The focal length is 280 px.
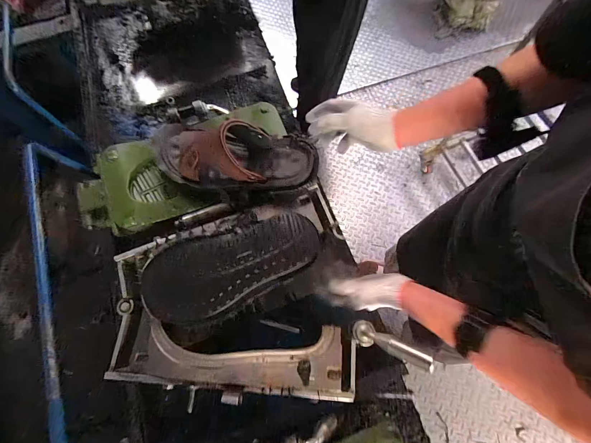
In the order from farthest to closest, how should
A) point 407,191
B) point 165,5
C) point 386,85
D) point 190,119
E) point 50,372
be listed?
point 386,85 > point 407,191 > point 165,5 > point 190,119 > point 50,372

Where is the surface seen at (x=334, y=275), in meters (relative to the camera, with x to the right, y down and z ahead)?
(0.074, 0.102, 0.535)

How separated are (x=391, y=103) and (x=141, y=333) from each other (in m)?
1.54

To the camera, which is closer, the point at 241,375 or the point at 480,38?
the point at 241,375

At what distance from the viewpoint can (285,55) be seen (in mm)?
1700

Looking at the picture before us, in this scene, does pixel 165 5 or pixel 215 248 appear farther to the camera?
pixel 165 5

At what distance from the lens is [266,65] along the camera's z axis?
0.79 m

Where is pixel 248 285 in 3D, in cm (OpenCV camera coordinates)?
(-7.0, 9.6, 42.4)

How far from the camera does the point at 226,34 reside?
82.9 centimetres

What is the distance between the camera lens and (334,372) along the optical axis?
0.43 meters

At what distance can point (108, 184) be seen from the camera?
500 mm

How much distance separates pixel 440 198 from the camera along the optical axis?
134.6cm

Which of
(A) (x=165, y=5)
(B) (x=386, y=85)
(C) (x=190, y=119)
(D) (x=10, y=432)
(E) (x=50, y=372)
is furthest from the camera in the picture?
(B) (x=386, y=85)

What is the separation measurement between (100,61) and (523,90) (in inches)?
38.63

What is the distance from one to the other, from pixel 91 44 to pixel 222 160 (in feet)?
2.35

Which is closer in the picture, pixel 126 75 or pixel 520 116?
pixel 520 116

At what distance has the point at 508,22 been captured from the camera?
1.58 meters

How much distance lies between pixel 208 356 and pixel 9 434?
0.70 meters

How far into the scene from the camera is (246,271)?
42.8 cm

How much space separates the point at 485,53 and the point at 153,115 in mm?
1817

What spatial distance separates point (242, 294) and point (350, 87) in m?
1.45

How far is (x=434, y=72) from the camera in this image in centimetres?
158.3

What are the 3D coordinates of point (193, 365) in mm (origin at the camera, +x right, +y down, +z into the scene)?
(-149, 211, 417)
